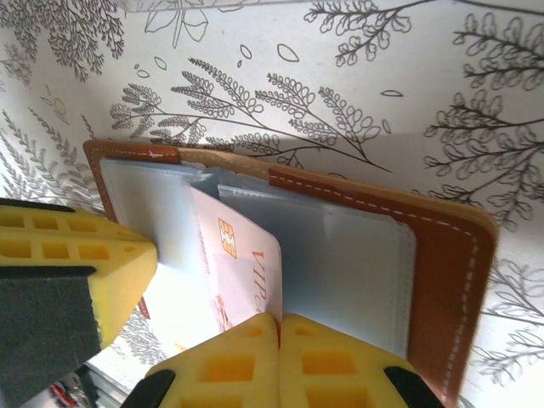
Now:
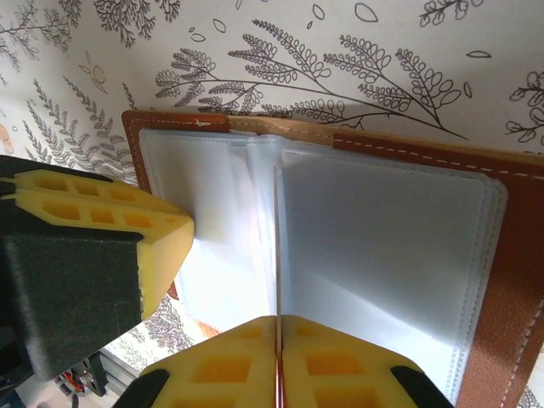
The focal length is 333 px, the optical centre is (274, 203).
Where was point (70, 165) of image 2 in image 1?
[44, 191]
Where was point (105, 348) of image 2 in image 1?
[93, 365]
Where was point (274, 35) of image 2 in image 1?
[209, 72]
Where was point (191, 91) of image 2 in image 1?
[143, 123]
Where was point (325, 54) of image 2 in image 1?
[256, 91]
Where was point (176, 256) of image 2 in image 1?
[135, 284]
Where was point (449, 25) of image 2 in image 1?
[362, 65]
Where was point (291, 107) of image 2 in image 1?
[232, 140]
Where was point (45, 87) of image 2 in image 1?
[13, 117]
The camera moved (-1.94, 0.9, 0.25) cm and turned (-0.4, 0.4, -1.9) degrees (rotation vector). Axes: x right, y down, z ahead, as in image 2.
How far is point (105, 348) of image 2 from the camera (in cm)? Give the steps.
In image 1: (93, 365)
Lens distortion: small
Corrected for the turn = (93, 365) rotated by (0.4, -0.4, 1.9) degrees = (85, 357)
Parallax in x = 85 - 105 = -20 px
Pixels from centre = 85 - 274 = -189 px
Depth = (focal length * move right - pixels from centre * move ahead) / parallax = (333 * (-1.94) - (-189) * 0.25) / (-20) = (-646.02 - (-47.25)) / (-20) = -598.77 / (-20) = 29.9 cm
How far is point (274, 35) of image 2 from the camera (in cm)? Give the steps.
In image 1: (209, 72)
Lens distortion: small
Corrected for the turn = (209, 72) rotated by (0.4, -0.4, 1.9) degrees = (211, 67)
Parallax in x = 211 - 274 = -63 px
Pixels from centre = 211 - 274 = -63 px
Depth = (focal length * move right - pixels from centre * move ahead) / parallax = (333 * (-1.94) - (-63) * 0.25) / (-63) = (-646.02 - (-15.75)) / (-63) = -630.27 / (-63) = 10.0 cm
